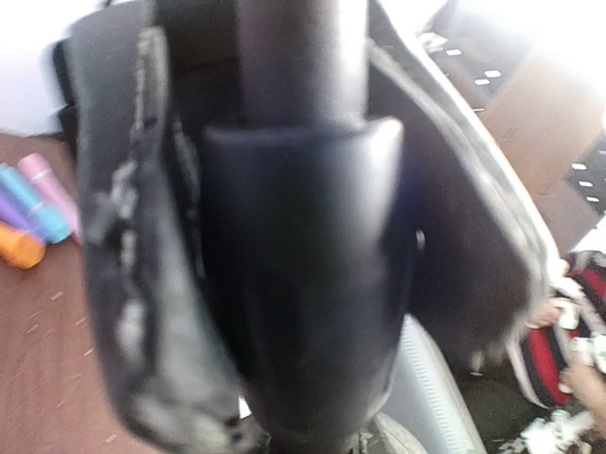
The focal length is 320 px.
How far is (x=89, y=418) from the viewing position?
0.926 feet

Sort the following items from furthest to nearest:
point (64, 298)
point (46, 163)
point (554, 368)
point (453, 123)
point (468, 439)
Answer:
point (554, 368)
point (468, 439)
point (46, 163)
point (64, 298)
point (453, 123)

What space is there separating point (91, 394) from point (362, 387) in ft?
1.377

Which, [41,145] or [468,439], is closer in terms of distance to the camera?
[41,145]

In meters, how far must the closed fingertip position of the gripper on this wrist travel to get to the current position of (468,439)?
0.733

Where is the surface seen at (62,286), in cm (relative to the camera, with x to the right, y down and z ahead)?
(-37.5, 7.4, 37.6)

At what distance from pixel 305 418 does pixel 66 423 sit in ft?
1.322

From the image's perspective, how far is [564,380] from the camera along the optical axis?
2.004 feet

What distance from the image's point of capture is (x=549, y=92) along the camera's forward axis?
1.550 meters

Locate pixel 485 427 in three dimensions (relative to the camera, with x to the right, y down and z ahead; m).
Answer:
(0.470, 0.518, 0.671)

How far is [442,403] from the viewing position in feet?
2.062

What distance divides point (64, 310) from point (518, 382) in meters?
1.080

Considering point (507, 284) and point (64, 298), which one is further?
point (64, 298)

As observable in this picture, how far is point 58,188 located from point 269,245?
2.070 ft

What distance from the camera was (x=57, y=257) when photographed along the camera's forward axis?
0.399 metres

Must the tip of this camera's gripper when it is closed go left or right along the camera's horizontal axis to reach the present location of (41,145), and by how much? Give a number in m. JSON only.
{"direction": "left", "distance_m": 0.604}

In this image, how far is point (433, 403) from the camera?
0.616 meters

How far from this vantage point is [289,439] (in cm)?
6.1

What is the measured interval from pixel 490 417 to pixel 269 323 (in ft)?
3.118

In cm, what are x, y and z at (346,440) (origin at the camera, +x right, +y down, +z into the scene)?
(0.8, 4.6, 6.2)

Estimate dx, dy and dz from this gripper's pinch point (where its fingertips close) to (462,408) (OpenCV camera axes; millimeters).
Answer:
(371, 370, 557)

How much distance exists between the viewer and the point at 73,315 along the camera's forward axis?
1.179 feet

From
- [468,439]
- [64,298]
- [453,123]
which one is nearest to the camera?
[453,123]

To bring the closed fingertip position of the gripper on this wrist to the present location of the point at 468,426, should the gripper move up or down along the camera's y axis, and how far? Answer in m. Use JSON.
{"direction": "down", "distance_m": 0.402}

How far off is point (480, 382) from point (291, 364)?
3.373 feet

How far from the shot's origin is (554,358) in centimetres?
66.6
